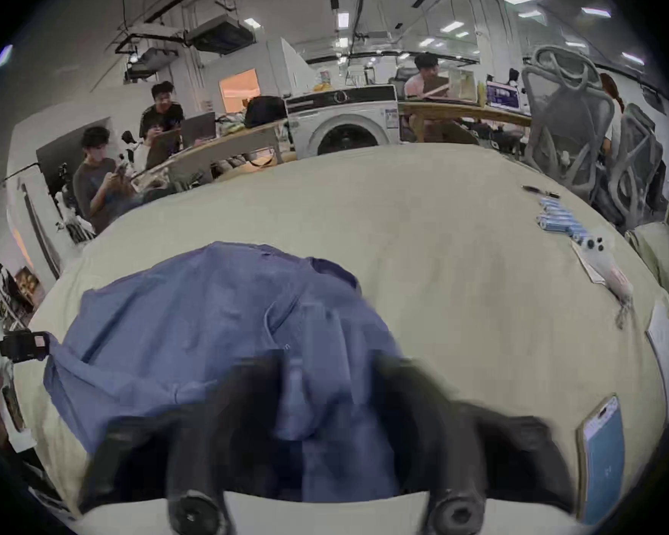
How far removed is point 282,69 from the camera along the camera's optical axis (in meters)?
3.80

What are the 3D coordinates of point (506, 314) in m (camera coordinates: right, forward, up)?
(0.166, 0.163, -0.047)

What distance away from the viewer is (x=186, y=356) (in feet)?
0.61

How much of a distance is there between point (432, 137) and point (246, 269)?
5.908 ft

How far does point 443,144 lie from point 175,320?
103.8cm

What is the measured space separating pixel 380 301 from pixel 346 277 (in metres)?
0.04

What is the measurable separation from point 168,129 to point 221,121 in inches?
37.93

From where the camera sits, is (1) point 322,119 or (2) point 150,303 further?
(1) point 322,119

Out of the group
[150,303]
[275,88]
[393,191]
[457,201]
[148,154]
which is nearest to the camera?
[150,303]

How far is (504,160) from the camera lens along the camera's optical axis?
540 millimetres

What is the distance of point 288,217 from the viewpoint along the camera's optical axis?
0.37 meters

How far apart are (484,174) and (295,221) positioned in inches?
18.82

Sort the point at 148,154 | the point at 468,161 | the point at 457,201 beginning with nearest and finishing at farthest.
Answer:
1. the point at 457,201
2. the point at 468,161
3. the point at 148,154

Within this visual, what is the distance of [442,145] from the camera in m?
0.73

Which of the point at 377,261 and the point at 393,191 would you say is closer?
the point at 377,261

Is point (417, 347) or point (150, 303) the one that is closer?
point (417, 347)

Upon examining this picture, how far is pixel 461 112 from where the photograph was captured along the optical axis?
2.716 feet

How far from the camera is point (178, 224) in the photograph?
0.47m

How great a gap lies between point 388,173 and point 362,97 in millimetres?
726

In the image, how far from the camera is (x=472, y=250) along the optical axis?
0.24 meters

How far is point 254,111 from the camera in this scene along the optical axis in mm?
868

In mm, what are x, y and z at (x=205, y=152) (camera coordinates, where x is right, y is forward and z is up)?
(-651, 861, 576)

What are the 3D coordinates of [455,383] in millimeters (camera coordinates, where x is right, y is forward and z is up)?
(92, 133, -88)
